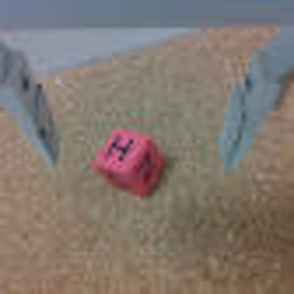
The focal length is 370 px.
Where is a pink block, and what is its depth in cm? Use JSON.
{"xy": [127, 159], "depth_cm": 26.0}
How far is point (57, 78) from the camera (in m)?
0.419
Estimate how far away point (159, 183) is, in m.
0.281
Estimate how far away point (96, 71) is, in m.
0.400
